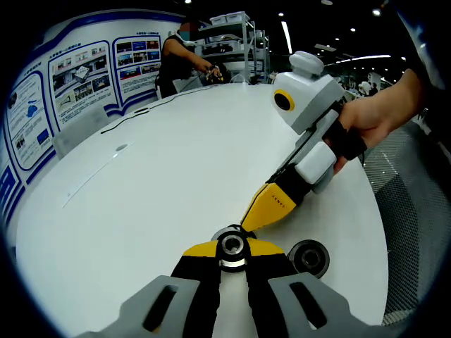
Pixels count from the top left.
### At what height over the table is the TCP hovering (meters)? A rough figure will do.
approximately 0.03 metres

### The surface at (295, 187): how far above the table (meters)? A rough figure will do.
approximately 0.06 metres

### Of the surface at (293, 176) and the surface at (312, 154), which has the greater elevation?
the surface at (312, 154)

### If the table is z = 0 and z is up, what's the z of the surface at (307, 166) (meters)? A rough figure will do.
approximately 0.07 metres

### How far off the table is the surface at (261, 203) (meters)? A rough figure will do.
approximately 0.04 metres

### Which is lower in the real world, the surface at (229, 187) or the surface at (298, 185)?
the surface at (229, 187)

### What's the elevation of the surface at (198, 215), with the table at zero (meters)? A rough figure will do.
approximately 0.00 metres

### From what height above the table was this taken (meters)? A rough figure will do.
approximately 0.14 metres

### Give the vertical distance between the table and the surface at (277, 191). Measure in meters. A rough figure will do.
approximately 0.05 metres

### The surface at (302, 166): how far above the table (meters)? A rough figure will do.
approximately 0.07 metres

